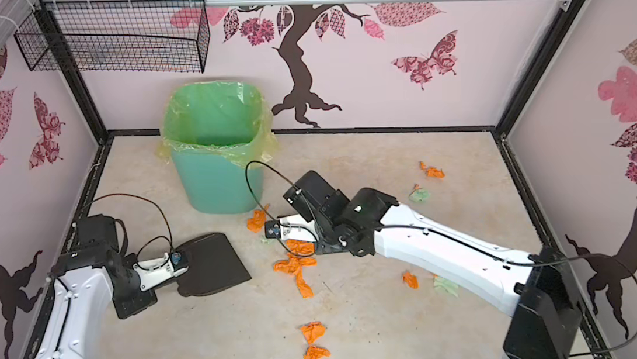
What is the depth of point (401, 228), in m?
0.543
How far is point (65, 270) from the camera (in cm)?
57.4
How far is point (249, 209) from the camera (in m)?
1.055
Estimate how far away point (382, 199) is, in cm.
58.8
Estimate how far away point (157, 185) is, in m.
1.117
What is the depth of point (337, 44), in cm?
106.6
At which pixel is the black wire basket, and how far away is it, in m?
(172, 36), 0.819 m
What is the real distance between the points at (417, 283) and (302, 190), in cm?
45.9
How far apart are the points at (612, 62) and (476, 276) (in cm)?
66.1
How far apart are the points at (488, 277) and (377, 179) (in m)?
0.658
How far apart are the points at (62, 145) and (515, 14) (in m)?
1.163
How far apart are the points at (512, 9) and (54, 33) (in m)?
1.080
